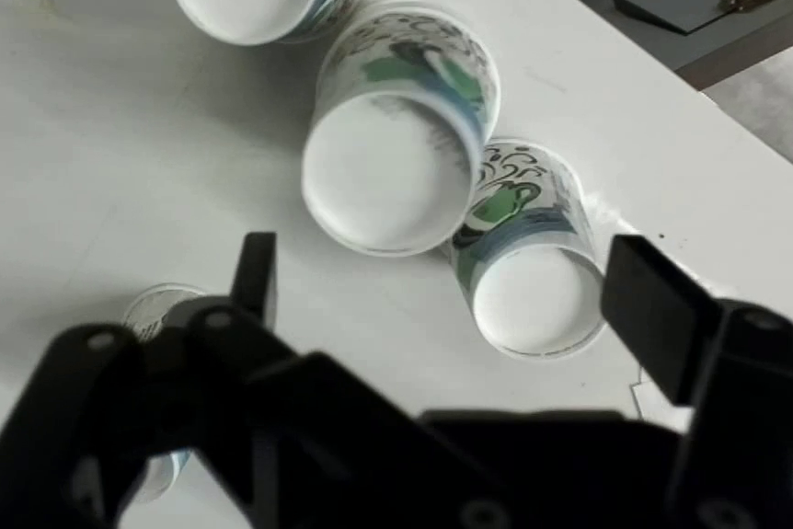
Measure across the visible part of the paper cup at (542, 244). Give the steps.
Actual span ≈ 6.2 cm
Edges: (454, 267), (590, 232)
Span in pixels = √((590 − 454)² + (267 − 232)²) = 140 px
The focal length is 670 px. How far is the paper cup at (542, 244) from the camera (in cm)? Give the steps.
Distance = focal length × actual span ÷ span in pixels = 670 × 6.2 ÷ 140 = 29.7 cm
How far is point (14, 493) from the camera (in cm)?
8.1
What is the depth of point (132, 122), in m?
0.406
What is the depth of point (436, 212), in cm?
25.6
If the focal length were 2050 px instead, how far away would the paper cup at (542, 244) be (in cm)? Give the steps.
Distance = focal length × actual span ÷ span in pixels = 2050 × 6.2 ÷ 140 = 90.8 cm
